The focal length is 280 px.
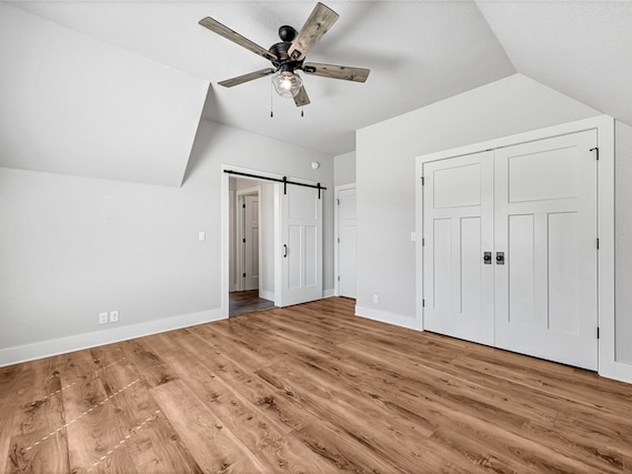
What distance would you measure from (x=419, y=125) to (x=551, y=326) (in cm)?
258

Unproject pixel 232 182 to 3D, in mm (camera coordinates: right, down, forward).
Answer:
(-1831, -1210, 6283)

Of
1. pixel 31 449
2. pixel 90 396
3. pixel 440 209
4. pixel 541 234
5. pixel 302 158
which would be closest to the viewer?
pixel 31 449

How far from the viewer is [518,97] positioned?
264cm

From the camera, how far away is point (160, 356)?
2.81 meters

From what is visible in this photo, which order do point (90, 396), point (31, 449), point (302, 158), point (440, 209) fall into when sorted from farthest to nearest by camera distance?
point (302, 158)
point (440, 209)
point (90, 396)
point (31, 449)

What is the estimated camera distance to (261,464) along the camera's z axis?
142cm

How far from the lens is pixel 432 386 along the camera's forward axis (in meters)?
2.10

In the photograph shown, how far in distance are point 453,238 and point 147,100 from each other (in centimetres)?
357

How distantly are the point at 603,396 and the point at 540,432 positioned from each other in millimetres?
813

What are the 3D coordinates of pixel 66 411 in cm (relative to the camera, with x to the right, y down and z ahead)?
(-165, 116, 193)

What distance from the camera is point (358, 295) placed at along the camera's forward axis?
4.15 metres

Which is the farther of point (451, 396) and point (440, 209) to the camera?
point (440, 209)

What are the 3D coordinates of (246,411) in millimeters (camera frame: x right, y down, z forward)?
(-456, 1149, 1862)

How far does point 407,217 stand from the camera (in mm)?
3579

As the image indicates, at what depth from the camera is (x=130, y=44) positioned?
2435 mm

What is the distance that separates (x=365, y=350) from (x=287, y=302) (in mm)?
2176

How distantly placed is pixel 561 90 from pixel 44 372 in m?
5.09

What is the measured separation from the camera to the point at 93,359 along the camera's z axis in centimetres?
280

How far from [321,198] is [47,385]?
420 centimetres

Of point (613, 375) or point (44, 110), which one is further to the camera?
point (44, 110)

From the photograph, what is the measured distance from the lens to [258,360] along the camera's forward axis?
2656 mm

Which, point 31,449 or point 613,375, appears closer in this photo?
point 31,449
